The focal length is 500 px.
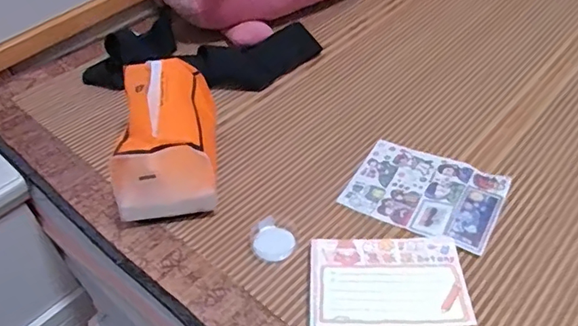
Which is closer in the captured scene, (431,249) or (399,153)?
(431,249)

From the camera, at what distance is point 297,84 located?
639mm

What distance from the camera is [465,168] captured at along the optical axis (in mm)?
498

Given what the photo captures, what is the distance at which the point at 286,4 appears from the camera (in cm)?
72.8

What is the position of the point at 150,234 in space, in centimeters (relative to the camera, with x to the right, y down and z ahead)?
(-13.0, 6.7, 47.0)

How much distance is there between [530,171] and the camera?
0.50 m

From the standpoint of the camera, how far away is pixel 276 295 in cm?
40.9

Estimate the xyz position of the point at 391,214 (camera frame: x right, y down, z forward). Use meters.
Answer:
(0.096, 0.048, 0.471)

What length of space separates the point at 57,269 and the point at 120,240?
0.764ft

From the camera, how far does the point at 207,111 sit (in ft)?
1.71

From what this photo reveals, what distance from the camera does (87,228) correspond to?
486 millimetres

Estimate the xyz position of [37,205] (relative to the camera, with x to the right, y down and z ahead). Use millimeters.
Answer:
(-284, 48, 566)

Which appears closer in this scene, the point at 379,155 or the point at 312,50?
the point at 379,155

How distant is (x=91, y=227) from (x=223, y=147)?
162 mm

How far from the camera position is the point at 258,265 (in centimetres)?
43.1

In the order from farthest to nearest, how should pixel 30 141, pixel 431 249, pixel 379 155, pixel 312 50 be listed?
pixel 312 50
pixel 30 141
pixel 379 155
pixel 431 249

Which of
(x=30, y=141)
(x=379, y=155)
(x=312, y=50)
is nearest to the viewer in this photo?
(x=379, y=155)

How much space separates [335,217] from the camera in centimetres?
47.4

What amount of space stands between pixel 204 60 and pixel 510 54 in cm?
39.8

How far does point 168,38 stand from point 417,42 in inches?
14.10

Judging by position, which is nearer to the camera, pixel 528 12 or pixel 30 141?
pixel 30 141

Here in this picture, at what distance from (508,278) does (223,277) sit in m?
0.23

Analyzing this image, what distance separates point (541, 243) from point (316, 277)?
197 mm
